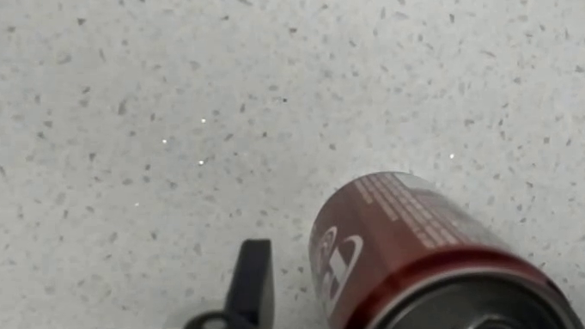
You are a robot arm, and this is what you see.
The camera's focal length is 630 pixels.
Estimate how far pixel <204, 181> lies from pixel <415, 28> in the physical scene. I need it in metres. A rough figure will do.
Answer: 0.09 m
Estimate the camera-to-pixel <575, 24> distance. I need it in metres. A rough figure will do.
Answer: 0.23 m
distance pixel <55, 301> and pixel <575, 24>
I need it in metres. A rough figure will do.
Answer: 0.21 m
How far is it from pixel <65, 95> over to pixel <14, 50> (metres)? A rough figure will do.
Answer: 0.02 m
